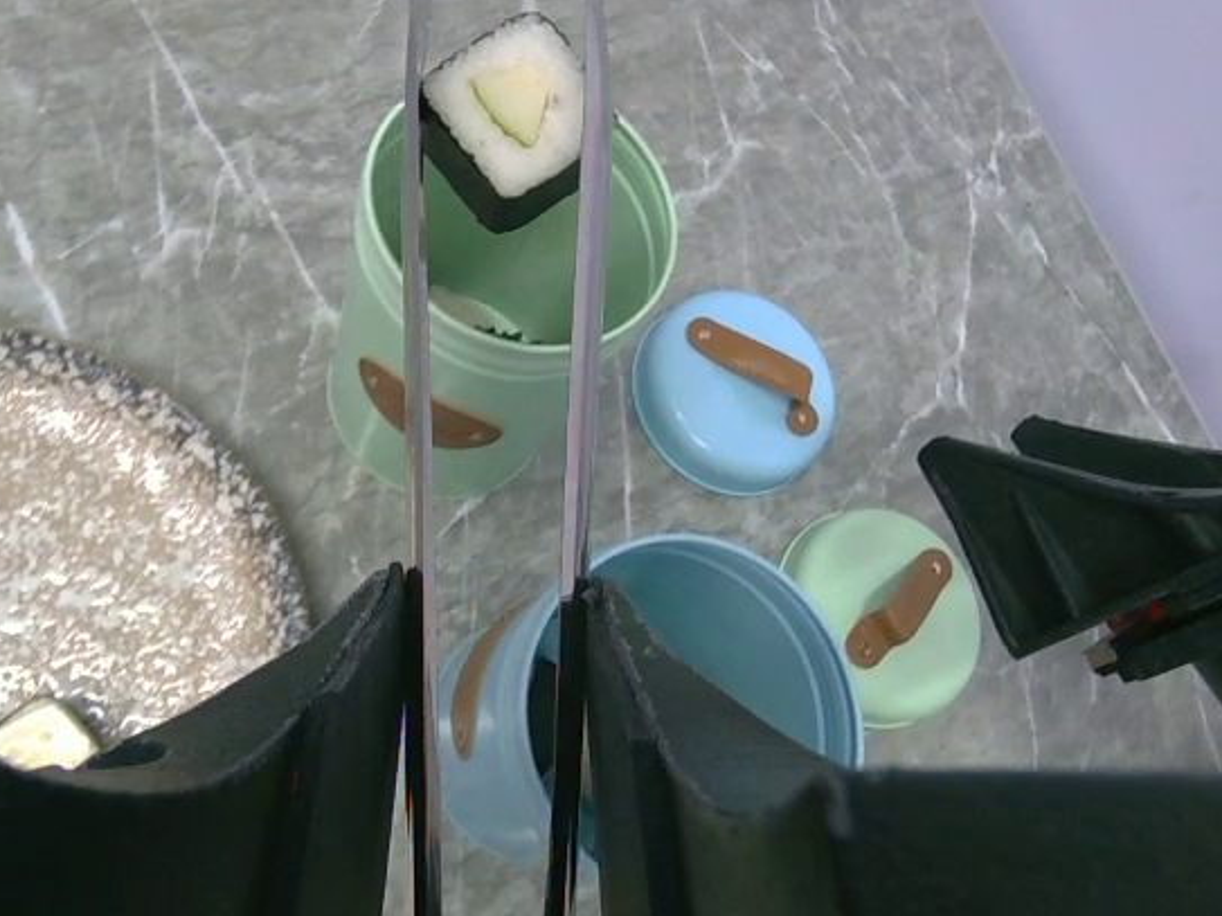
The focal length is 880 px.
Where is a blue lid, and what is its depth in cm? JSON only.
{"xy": [737, 437], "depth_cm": 43.4}
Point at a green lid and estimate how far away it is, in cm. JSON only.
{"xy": [851, 557], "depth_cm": 43.4}
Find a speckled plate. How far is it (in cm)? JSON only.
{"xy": [41, 530], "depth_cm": 34.6}
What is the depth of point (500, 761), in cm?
25.1
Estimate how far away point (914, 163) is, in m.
0.564
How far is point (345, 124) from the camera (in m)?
0.451
